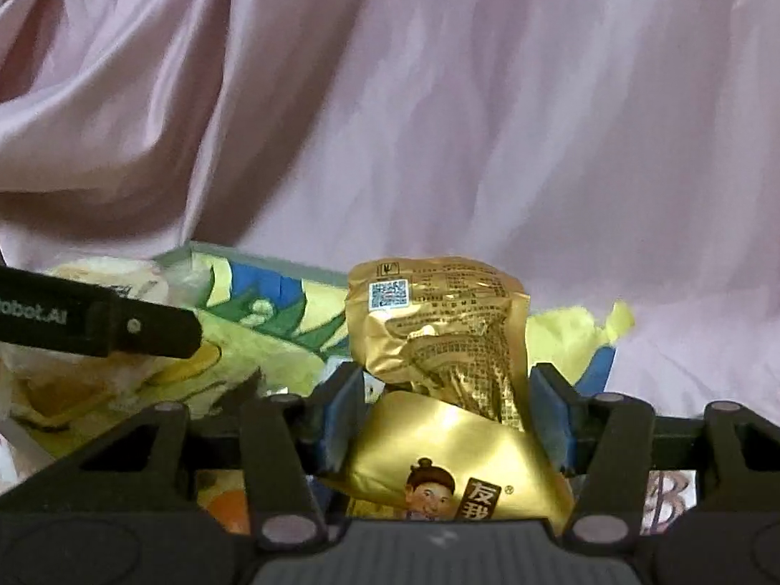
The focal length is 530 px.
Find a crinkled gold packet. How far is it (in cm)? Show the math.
Location: (437, 326)
Edges: (350, 343), (524, 343)
Apparent size = 524 - 350 = 174 px
True size ≈ 4.8 cm
Depth = focal length × true size / apparent size = 530 × 4.8 / 174 = 14.6 cm
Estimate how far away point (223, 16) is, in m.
0.360
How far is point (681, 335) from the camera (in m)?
0.427
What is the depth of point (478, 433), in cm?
11.8
